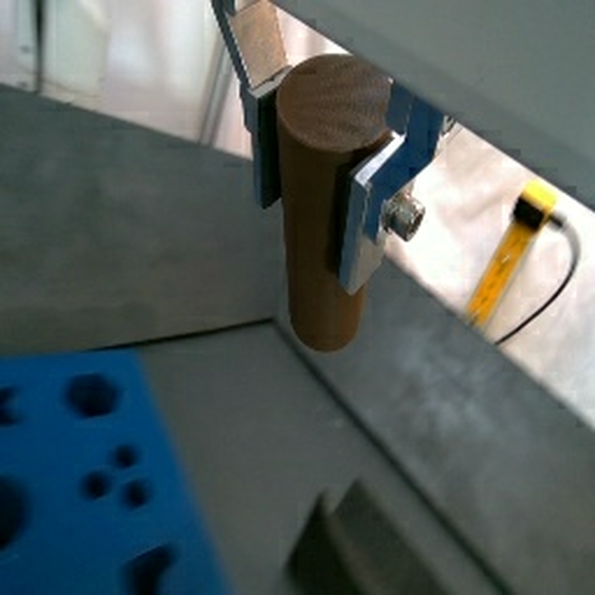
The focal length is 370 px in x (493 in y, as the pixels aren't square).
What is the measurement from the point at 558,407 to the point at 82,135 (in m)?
0.649

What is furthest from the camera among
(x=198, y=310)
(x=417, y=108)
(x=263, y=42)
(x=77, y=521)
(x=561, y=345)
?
(x=561, y=345)

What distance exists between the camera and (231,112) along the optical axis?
98.0cm

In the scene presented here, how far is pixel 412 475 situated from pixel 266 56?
45.7cm

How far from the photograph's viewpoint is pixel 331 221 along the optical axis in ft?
0.431

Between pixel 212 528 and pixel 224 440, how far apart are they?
0.085 metres

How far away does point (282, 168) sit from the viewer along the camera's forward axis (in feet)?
0.429

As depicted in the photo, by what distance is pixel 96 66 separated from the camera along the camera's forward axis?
52.5 centimetres

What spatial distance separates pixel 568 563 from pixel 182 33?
1066 millimetres

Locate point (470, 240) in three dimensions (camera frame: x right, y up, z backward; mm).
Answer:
(327, 81, -656)

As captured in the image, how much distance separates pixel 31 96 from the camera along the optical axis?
367 mm

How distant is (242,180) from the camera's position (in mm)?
588

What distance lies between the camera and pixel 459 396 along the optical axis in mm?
511

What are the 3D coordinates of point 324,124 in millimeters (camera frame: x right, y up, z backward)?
(11, 42, -117)

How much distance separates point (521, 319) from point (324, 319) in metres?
0.573

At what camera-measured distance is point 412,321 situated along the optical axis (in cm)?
57.0

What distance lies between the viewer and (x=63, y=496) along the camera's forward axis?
231 millimetres

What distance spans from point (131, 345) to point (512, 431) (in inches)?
19.57

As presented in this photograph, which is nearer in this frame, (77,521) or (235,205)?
(77,521)

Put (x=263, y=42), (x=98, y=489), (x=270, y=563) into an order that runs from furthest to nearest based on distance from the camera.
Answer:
(x=270, y=563) → (x=98, y=489) → (x=263, y=42)

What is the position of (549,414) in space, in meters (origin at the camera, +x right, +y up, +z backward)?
(0.348, -0.116, -0.484)

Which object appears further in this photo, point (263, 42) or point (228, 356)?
point (228, 356)
